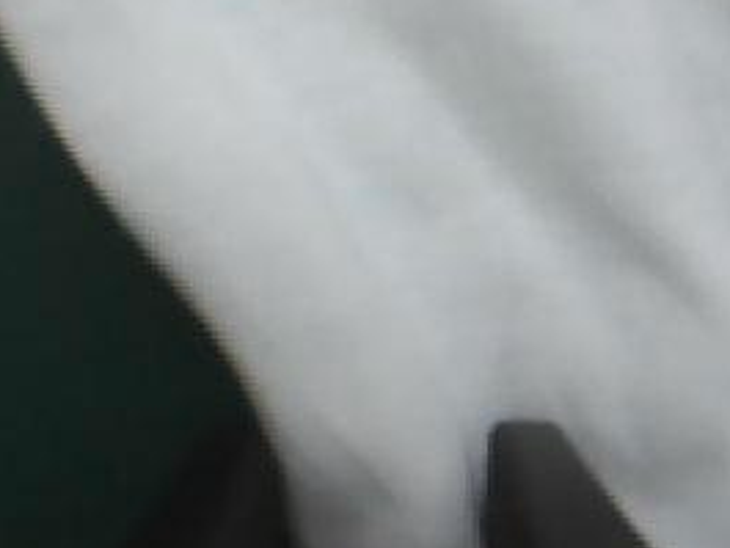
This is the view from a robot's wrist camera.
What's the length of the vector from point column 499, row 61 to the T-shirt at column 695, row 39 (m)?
0.017 m

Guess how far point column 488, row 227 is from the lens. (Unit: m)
0.115 m

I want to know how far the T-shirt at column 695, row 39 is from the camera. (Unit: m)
0.115 m

